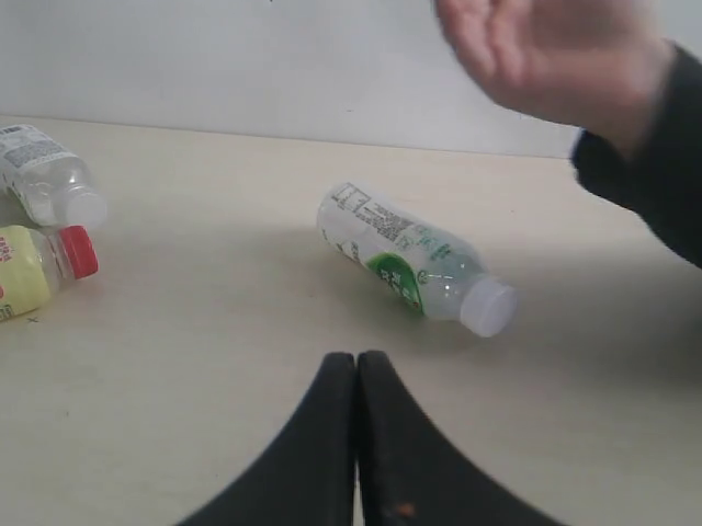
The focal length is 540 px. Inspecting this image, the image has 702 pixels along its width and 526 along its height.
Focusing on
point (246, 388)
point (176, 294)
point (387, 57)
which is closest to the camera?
point (246, 388)

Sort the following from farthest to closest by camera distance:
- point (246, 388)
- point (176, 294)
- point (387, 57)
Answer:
1. point (387, 57)
2. point (176, 294)
3. point (246, 388)

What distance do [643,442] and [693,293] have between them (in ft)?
0.606

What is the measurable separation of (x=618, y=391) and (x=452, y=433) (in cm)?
12.3

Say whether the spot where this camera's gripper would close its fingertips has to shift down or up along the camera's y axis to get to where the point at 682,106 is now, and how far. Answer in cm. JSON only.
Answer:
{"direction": "up", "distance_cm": 10.4}

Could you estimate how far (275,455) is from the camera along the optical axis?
0.254 feet

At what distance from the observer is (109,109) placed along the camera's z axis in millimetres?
730

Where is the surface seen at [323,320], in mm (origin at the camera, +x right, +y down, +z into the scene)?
(-20, 60, 416)

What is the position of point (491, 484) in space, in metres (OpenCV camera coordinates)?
(0.018, 0.031, 0.070)

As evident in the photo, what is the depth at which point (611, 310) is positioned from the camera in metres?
0.439

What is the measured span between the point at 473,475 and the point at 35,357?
1.270ft

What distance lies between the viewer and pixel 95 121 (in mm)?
743

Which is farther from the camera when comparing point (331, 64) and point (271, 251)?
point (331, 64)

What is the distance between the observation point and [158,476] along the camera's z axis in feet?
1.009

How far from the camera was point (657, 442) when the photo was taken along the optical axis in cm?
33.6

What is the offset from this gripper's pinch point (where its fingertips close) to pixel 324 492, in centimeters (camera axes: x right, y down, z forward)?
(-0.5, -0.3, -5.3)

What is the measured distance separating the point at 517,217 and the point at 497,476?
0.303 metres

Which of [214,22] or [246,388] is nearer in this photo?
[246,388]

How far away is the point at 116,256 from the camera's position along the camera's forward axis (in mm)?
479

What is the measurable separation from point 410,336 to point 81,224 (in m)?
0.310

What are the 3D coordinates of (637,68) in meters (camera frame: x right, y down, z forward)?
(0.145, -0.088, 0.273)

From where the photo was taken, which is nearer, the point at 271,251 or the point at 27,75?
the point at 271,251

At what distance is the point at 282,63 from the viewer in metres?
0.660

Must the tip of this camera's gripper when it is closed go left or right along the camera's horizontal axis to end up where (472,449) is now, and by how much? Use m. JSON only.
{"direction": "right", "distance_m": 0.073}

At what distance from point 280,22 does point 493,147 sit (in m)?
0.299

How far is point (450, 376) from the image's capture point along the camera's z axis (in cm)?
37.5

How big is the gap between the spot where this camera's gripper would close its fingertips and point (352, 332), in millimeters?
289
